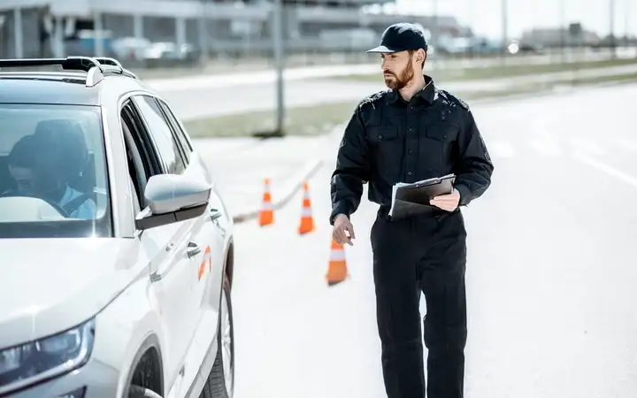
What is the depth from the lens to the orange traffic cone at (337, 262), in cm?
916.4
